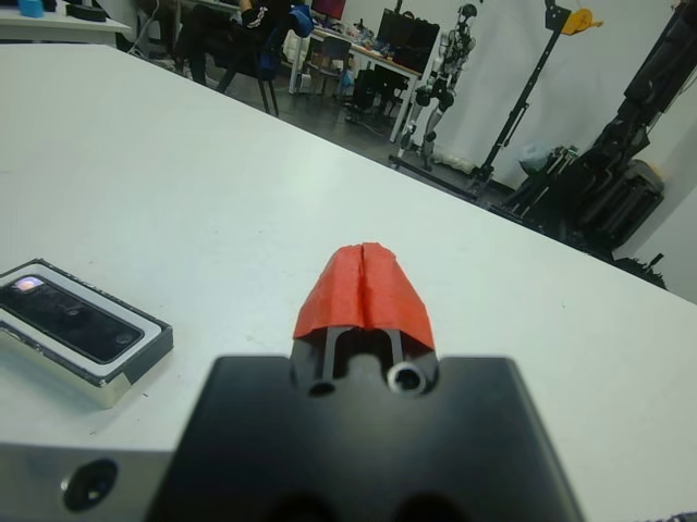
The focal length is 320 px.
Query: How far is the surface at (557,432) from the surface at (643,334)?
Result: Approximately 268 mm
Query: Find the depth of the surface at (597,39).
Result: Approximately 2225 mm
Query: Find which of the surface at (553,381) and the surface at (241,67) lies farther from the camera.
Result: The surface at (241,67)
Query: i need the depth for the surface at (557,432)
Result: Approximately 250 mm
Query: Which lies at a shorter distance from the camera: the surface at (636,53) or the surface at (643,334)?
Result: The surface at (643,334)
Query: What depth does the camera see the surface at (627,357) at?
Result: Approximately 360 mm
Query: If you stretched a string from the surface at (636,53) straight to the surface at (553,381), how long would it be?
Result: Approximately 3045 mm
